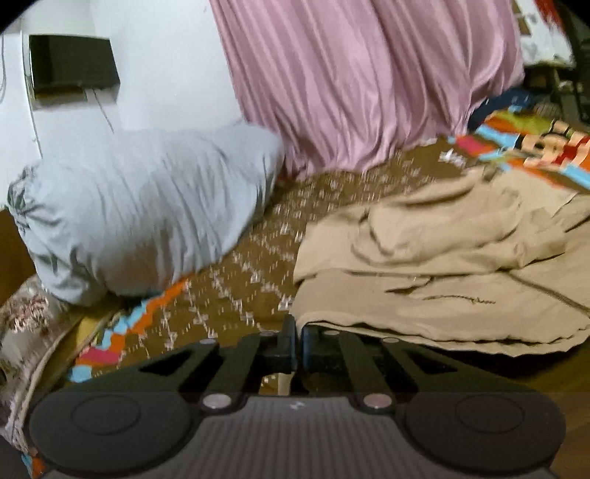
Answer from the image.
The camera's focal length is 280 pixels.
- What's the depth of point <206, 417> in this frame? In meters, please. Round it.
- Its depth is about 0.05 m.
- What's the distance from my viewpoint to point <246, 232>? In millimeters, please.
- 764 mm or so.
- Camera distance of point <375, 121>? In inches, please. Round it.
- Estimated at 39 in.
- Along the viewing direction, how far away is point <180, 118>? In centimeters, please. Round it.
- Looks like 136 cm.
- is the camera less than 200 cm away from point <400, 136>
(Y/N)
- Y
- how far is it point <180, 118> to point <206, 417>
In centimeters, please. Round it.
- The distance is about 169 cm.
